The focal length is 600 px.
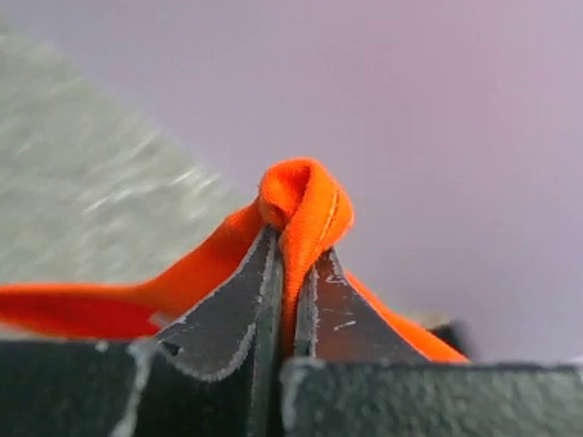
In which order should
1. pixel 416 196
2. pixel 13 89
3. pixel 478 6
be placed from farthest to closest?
pixel 416 196, pixel 13 89, pixel 478 6

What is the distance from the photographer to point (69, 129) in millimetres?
699

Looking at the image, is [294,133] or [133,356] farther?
[294,133]

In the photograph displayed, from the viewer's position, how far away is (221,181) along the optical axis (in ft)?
2.77

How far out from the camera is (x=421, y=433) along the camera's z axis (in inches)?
1.25

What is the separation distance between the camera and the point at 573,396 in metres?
0.03

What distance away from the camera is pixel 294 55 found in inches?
26.96

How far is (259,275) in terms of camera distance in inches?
4.36

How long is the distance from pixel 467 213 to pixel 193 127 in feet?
1.29

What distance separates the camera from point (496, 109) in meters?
0.69

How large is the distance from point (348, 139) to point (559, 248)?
357mm

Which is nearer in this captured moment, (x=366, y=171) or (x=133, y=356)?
(x=133, y=356)

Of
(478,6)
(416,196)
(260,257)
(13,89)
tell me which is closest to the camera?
(260,257)

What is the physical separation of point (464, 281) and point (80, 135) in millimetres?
599

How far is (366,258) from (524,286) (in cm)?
25.0

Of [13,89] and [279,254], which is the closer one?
[279,254]

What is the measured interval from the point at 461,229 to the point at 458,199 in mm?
62

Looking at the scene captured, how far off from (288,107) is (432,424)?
72.4 cm

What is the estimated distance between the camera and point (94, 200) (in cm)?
68.4

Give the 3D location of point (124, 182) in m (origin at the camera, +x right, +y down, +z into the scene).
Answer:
(-0.198, -0.044, 0.724)

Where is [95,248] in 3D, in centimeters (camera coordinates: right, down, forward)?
(-21.0, 3.1, 66.1)

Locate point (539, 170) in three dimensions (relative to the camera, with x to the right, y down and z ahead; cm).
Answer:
(31.9, -6.2, 74.9)

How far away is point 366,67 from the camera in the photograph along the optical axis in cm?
68.1
